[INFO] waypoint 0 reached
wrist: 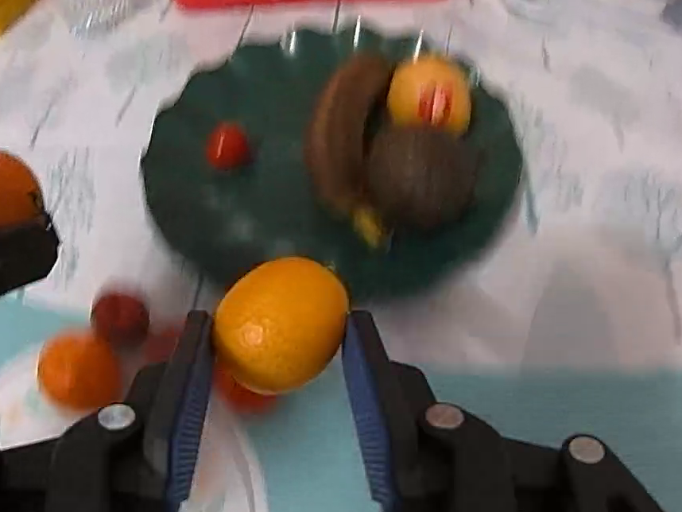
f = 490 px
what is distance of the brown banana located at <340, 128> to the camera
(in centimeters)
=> About 28.0 cm.
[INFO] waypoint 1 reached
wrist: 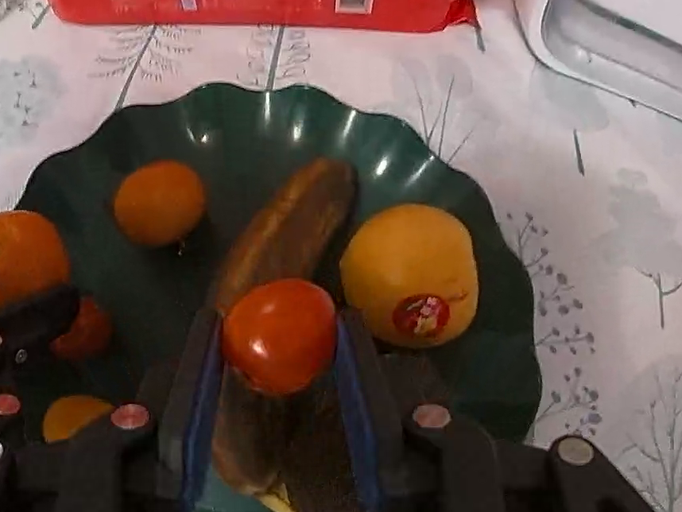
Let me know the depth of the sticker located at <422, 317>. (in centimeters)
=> About 15.8 cm.
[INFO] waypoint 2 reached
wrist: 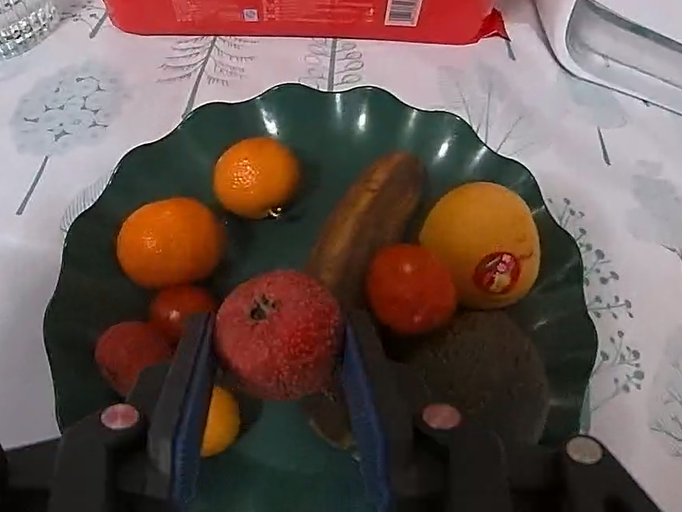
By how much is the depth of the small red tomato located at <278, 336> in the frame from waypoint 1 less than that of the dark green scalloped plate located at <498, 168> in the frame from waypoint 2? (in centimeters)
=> 12.3 cm.
